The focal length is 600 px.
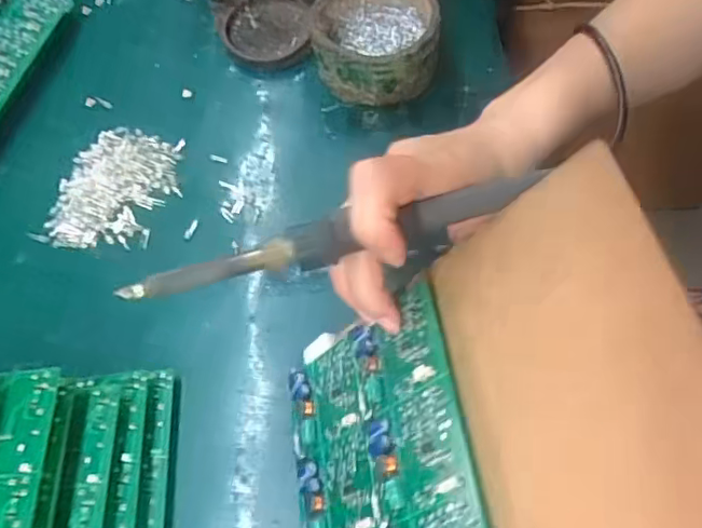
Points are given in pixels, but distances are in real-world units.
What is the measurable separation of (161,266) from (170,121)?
111mm

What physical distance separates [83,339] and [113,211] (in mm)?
82

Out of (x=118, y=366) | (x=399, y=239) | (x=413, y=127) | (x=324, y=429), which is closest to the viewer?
(x=399, y=239)

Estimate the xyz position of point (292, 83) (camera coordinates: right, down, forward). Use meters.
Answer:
(-0.038, -0.129, 0.436)

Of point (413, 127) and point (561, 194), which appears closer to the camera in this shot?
point (561, 194)

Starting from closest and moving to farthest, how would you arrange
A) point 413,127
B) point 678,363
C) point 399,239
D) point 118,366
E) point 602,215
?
point 678,363, point 602,215, point 399,239, point 118,366, point 413,127

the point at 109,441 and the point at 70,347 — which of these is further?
the point at 70,347

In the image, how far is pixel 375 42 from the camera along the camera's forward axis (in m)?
0.421

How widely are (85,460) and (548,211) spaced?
0.775 ft

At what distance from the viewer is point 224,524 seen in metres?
0.309

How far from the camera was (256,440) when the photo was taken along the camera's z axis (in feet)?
1.065

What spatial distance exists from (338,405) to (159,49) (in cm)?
31.4

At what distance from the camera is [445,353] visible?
0.830ft

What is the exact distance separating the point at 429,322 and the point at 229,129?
0.229 meters

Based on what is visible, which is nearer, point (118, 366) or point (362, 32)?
point (118, 366)

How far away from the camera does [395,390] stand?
26.6 centimetres

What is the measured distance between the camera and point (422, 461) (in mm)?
243

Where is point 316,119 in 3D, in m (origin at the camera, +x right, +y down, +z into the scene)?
(-0.020, -0.101, 0.423)

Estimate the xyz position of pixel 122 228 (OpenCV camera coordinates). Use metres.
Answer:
(-0.134, -0.022, 0.392)

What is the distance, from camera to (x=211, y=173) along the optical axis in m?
0.408

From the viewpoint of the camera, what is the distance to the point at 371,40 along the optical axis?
0.423 m

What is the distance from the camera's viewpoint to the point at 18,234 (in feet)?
1.311

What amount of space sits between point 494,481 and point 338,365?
0.106 metres
